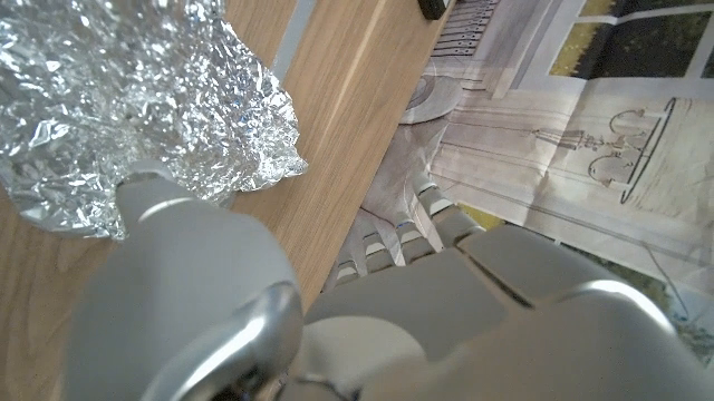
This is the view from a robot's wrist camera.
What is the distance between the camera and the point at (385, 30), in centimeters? About 36.2 centimeters.
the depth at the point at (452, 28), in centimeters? About 47.9 centimeters.
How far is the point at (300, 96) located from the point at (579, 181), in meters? About 0.341 meters.
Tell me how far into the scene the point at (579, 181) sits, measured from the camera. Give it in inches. About 11.4 inches.
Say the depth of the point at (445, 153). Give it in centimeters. About 41.3 centimeters.
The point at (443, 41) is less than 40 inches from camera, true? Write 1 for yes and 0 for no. 1
